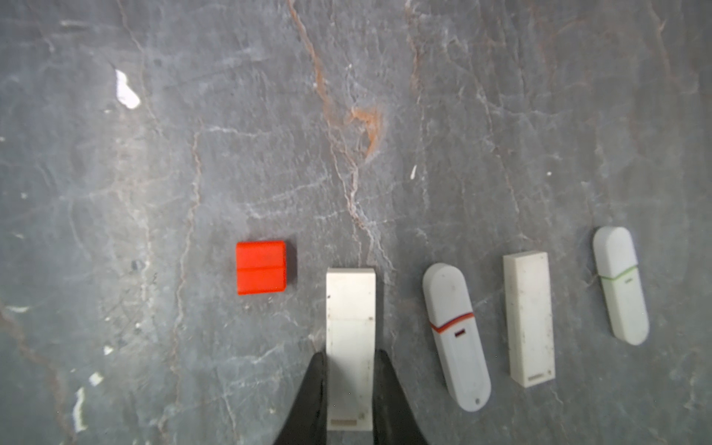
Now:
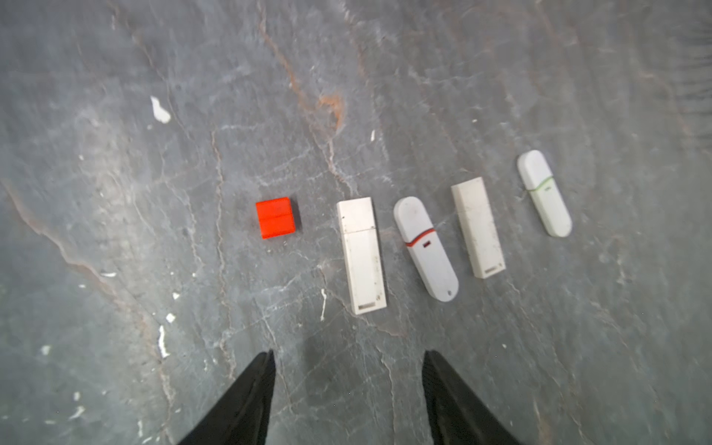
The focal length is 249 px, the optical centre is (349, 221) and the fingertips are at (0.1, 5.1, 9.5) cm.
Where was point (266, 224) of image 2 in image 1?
[245, 277]
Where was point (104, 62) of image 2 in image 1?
[57, 8]
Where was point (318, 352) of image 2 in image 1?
out of view
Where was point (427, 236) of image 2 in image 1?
[462, 322]
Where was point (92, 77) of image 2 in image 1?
[35, 27]
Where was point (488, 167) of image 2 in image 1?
[555, 238]
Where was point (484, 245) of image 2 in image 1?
[533, 344]
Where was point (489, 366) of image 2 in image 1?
out of view
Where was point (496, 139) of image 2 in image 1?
[572, 202]
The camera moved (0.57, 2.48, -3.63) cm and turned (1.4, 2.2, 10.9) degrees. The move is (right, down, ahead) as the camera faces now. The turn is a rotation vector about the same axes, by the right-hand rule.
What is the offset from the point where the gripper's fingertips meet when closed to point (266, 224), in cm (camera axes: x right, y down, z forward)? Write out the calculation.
Same point in image 1: (245, 277)
Lens distortion: small
Without the rotation = (245, 277) rotated by (-1.4, -2.2, -10.9) degrees = (246, 304)
Parallax in y = 304 - 224 = 80 px
Pixels from centre = 304 - 221 = 83 px
Depth = (focal length * move down - pixels from centre * move ahead) / parallax = (249 * 2.48 - 83 * (-3.63)) / 80 = (617.52 - (-301.29)) / 80 = 918.81 / 80 = 11.5 cm
Right of the camera = (x - centre x) * depth / focal length = (266 - 349) * 11.5 / 249 = -3.8 cm
Down from the camera = (y - centre y) * depth / focal length = (224 - 221) * 11.5 / 249 = 0.1 cm
Offset = (right, down, depth) - fingertips = (-3.8, 0.1, 11.5) - (0.1, 5.1, 9.5) = (-3.9, -5.0, 2.0) cm
Would closing now pinch that exact spot? no
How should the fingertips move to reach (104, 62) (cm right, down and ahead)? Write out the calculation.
Same point in image 1: (57, 8)
Lens distortion: small
Without the rotation = (57, 8) rotated by (-1.4, -2.2, -10.9) degrees = (3, 69)
Parallax in x = 3 - 104 = -101 px
Pixels from centre = 3 - 349 = -346 px
Depth = (focal length * move right - pixels from centre * move ahead) / parallax = (249 * 0.57 - (-346) * (-3.63)) / (-101) = (141.93 - 1255.98) / (-101) = -1114.05 / (-101) = 11.0 cm
Right of the camera ≈ -10.8 cm
Down from the camera ≈ -6.5 cm
Offset = (right, down, depth) - fingertips = (-10.8, -6.5, 11.0) - (0.1, 5.1, 9.5) = (-10.9, -11.6, 1.5) cm
Would closing now pinch that exact spot? no
